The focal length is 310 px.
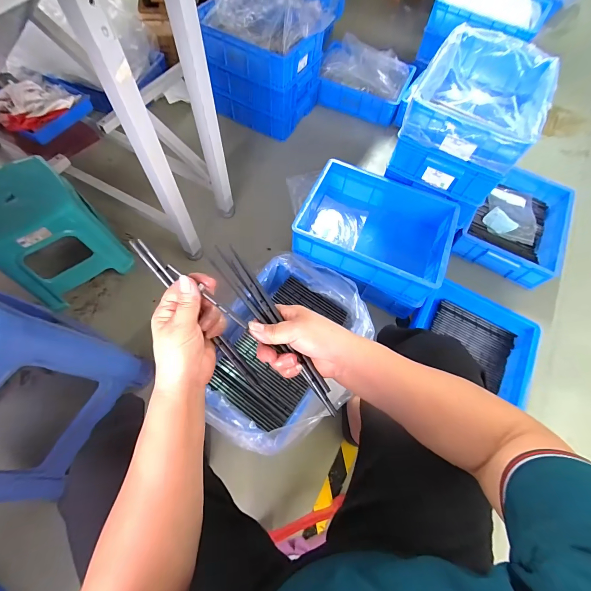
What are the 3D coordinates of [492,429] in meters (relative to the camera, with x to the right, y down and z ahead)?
(0.201, 0.137, 0.313)

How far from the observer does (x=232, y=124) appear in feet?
4.422

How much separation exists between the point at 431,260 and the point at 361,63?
3.210 feet

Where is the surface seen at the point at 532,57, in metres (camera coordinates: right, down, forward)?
(0.724, -0.725, 0.936)

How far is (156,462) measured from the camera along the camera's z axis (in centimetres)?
29.8

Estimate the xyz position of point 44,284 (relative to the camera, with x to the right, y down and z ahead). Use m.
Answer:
(-0.688, -0.031, 0.841)

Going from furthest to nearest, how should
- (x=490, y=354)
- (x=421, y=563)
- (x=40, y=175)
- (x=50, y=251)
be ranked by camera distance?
(x=50, y=251), (x=490, y=354), (x=40, y=175), (x=421, y=563)

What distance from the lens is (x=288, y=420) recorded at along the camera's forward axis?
2.364ft

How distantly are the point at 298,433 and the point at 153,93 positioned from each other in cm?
135.6

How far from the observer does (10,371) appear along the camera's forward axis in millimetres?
481

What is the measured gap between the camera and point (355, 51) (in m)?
1.422

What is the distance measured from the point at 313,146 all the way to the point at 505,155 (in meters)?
0.780

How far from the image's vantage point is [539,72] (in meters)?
0.963

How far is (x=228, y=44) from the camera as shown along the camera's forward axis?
1103 millimetres

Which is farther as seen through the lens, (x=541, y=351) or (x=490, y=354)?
(x=541, y=351)

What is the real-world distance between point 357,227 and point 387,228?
98mm

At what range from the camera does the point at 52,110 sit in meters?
0.978

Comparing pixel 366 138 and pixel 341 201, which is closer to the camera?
pixel 341 201

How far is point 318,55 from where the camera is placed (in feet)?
4.004

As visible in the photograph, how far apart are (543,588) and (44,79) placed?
1.621 metres

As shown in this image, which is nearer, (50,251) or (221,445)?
(221,445)

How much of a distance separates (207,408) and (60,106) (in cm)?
106.4

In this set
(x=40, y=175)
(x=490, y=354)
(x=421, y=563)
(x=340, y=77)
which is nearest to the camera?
(x=421, y=563)
